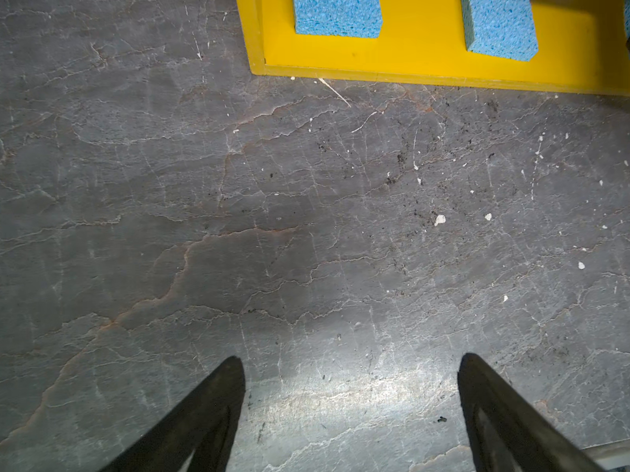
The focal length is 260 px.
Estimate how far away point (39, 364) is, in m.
0.165
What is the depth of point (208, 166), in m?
0.207
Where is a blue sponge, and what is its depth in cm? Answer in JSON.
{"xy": [323, 17], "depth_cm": 22.0}
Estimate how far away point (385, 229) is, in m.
0.229
